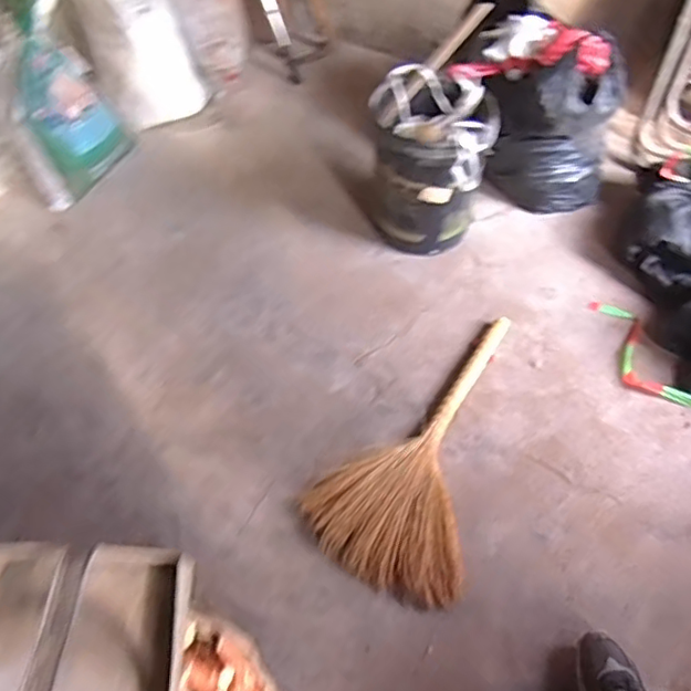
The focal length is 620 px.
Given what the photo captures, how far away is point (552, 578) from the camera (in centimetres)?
120.8

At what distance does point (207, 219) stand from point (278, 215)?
19.9 centimetres

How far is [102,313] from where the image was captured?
5.663 ft

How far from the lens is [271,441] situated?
4.716 feet

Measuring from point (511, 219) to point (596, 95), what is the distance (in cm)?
42.4

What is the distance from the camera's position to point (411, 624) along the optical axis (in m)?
1.161

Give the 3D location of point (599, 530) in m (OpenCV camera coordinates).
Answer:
(0.548, 0.399, 1.267)

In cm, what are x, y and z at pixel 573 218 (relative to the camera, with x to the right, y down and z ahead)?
(66.8, -36.3, 179.2)

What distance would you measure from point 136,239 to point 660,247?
4.637ft

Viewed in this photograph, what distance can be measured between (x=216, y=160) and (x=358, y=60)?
707 millimetres

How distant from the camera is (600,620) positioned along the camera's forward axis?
45.35 inches

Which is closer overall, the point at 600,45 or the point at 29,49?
the point at 600,45

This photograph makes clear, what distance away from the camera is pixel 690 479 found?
1322 mm

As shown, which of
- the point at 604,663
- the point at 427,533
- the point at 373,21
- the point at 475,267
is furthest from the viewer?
the point at 373,21

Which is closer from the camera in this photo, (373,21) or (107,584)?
(107,584)

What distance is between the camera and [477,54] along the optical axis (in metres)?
1.704

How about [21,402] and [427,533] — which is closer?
[427,533]

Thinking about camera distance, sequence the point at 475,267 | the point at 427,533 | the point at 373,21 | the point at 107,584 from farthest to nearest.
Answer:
the point at 373,21
the point at 475,267
the point at 427,533
the point at 107,584

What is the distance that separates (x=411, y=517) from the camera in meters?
1.252

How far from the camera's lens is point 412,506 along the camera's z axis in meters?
1.266

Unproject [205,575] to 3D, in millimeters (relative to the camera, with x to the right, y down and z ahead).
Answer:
(-280, 469, 1242)

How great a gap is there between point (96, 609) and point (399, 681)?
0.615 meters

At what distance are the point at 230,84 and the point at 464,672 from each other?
2046mm
